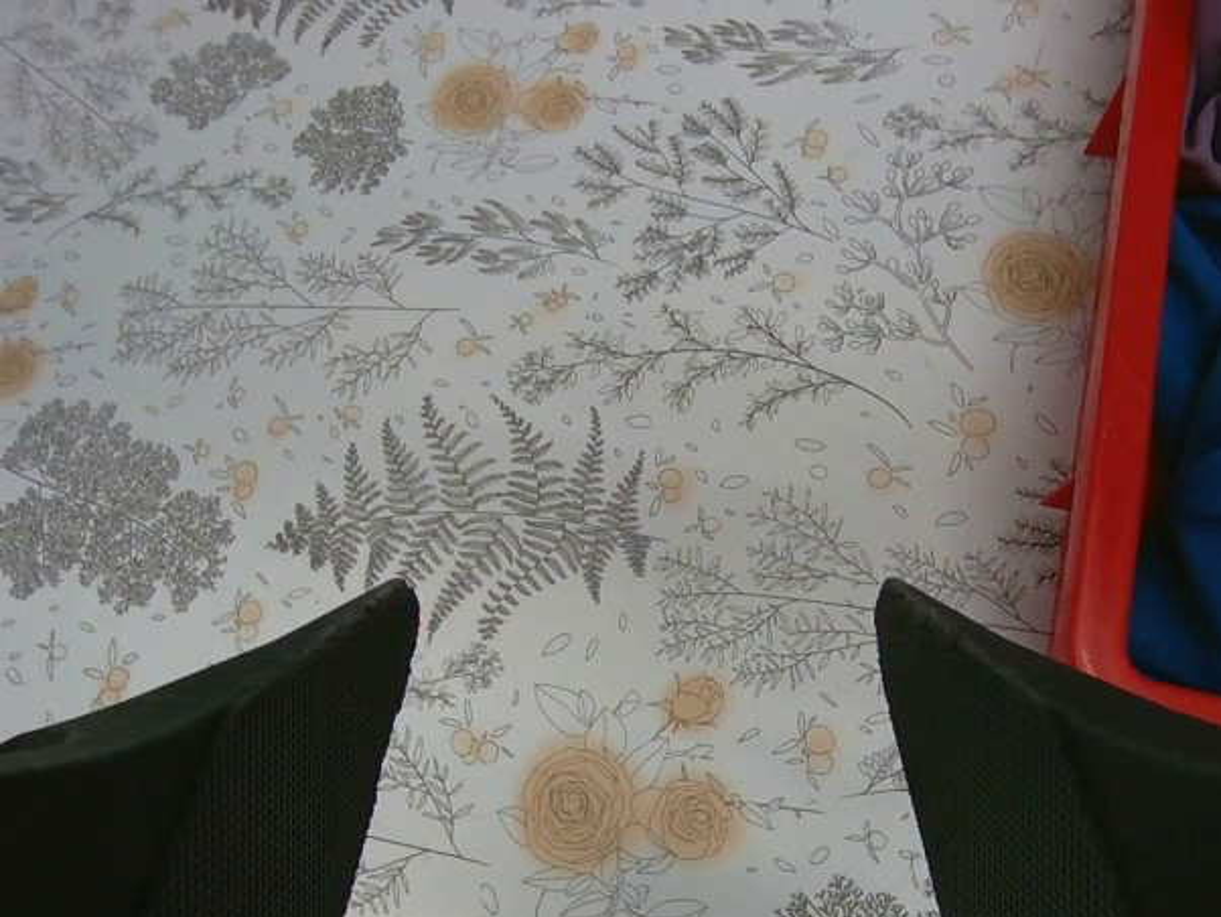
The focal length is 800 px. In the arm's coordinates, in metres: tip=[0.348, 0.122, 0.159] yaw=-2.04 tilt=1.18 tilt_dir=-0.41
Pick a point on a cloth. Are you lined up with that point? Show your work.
Cloth: at (1213, 619)
Going straight down, the gripper lands at: (708, 667)
Gap right in the picture ≈ 0.147 m
Gap up in the picture ≈ 0.007 m
Picture right, in the arm's axes = (cos(yaw), sin(yaw)) = (cos(-2.04), sin(-2.04)) = (-0.452, -0.892)
Picture up, in the arm's axes = (-sin(yaw), cos(yaw)) = (0.892, -0.452)
Move = gap right × picture right + gap up × picture up = 0.147 × (-0.452, -0.892) + 0.007 × (0.892, -0.452) = (-0.060, -0.134) m
New position = tip + move = (0.348, 0.122) + (-0.060, -0.134) = (0.288, -0.012) m
Length of the move = √((-0.060)² + (-0.134)²) = 0.147 m
Lined up (within 0.02 m)? 0.147 ≥ 0.02, so no
